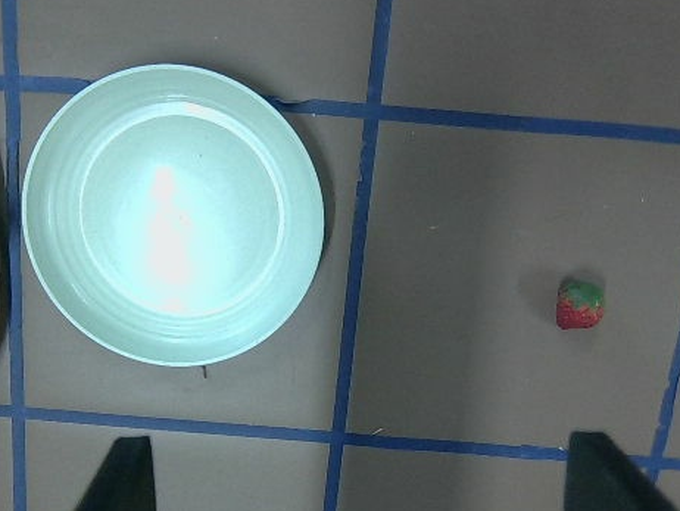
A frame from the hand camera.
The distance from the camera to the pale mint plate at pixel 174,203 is 46 cm.
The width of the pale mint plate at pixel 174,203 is 19 cm.
